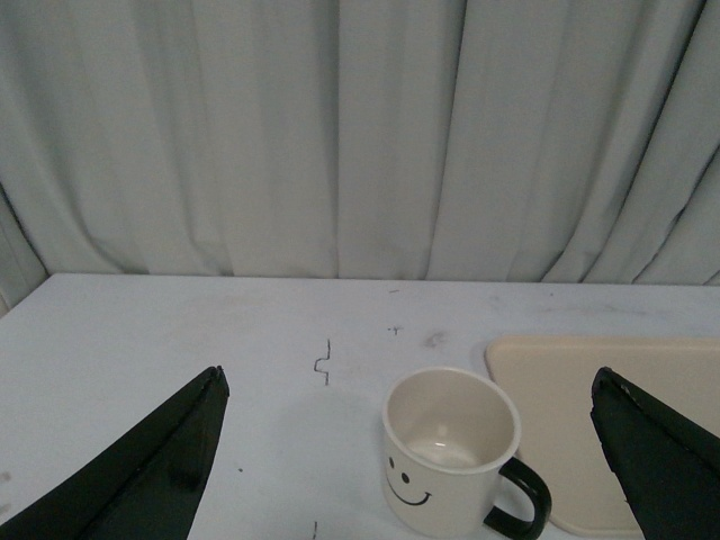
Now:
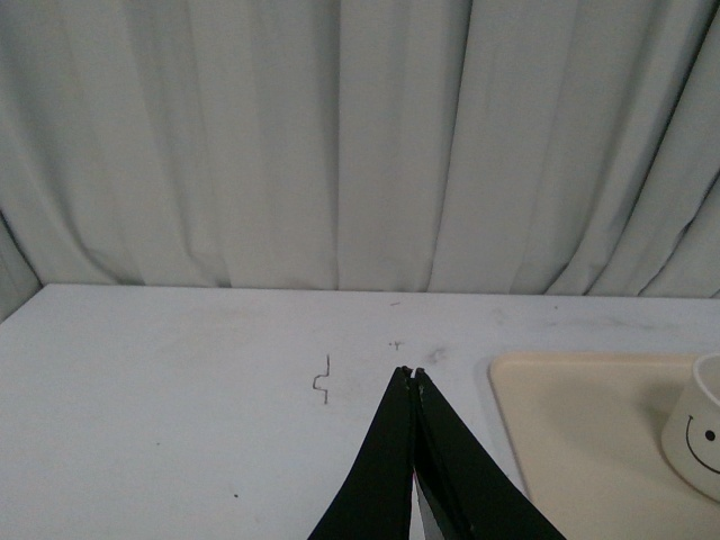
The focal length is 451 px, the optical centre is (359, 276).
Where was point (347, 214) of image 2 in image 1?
[346, 202]
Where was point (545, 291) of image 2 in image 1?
[541, 279]
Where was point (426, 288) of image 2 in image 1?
[425, 276]
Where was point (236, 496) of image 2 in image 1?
[241, 470]
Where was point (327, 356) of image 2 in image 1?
[328, 340]
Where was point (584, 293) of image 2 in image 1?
[579, 280]
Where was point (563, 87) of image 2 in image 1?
[556, 76]
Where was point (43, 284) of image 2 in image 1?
[50, 273]
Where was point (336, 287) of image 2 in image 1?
[337, 275]
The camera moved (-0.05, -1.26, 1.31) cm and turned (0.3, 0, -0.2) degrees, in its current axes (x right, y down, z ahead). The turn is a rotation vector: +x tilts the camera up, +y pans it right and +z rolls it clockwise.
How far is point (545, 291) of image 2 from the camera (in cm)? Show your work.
Same point in image 1: (541, 279)
Lens distortion: small
With the camera's turn undone = (541, 279) rotated by (-0.3, 0, 0.2) degrees = (541, 282)
Disparity in y = 282 - 291 = -9 px, too small to triangulate
Estimated depth ≈ 61.1 cm
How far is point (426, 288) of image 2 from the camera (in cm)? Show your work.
Same point in image 1: (425, 276)
Lens distortion: small
With the camera's turn undone = (425, 276) rotated by (-0.3, 0, 0.2) degrees = (425, 279)
Disparity in y = 279 - 288 = -9 px, too small to triangulate
Estimated depth ≈ 60.2 cm
